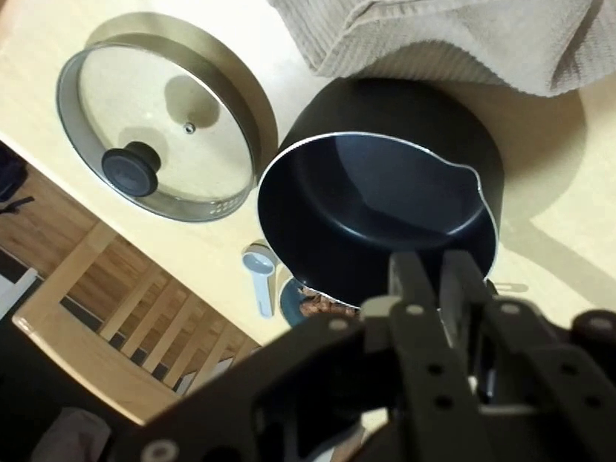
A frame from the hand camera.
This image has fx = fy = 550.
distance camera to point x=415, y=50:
0.42 metres
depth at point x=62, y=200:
2.09 metres
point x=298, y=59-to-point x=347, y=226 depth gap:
0.11 metres
